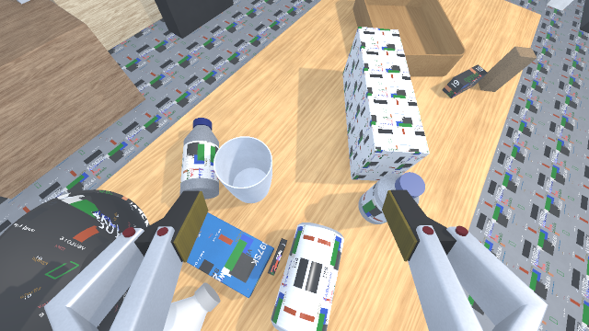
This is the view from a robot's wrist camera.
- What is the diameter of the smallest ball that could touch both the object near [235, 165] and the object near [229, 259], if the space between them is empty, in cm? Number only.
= 3.6
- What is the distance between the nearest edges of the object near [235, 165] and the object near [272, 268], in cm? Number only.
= 6.6
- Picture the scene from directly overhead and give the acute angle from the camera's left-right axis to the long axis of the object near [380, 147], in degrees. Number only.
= 88
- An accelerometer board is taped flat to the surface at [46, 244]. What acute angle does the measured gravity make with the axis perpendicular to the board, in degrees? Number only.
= 53
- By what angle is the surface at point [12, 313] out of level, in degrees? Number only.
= 56
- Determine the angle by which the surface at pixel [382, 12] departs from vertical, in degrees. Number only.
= 90
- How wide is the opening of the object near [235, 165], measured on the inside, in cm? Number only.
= 7.0
